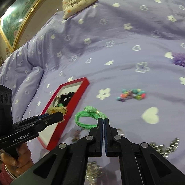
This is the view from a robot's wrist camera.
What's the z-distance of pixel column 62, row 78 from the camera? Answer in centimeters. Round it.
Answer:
~53 centimeters.
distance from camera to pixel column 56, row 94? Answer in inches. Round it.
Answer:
~18 inches.
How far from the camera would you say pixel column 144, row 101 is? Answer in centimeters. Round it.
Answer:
~17 centimeters.
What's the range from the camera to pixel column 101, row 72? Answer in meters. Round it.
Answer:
~0.33 meters.
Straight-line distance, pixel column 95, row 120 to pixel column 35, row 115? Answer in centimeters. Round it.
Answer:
~44 centimeters.
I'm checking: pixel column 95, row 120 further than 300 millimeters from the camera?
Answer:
No.
